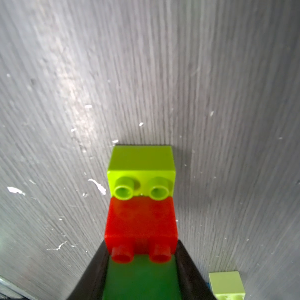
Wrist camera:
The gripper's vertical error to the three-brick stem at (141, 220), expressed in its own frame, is 2.8 cm up.
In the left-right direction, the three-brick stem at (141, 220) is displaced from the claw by 0.3 cm to the left.
